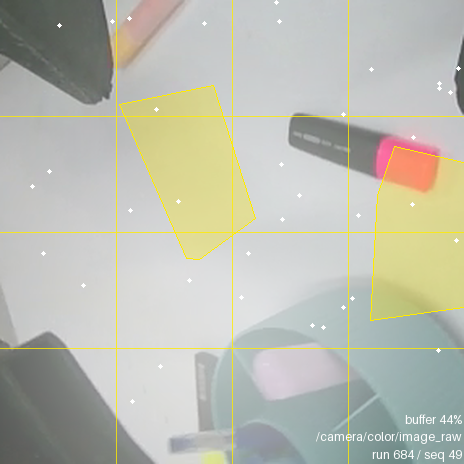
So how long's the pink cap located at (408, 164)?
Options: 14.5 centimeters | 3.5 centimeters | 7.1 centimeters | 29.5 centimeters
3.5 centimeters
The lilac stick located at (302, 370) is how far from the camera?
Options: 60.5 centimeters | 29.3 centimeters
29.3 centimeters
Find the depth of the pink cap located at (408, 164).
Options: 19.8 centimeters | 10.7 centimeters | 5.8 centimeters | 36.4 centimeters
36.4 centimeters
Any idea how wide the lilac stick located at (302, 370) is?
2.4 centimeters
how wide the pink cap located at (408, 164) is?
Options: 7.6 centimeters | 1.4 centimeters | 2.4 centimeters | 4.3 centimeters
2.4 centimeters
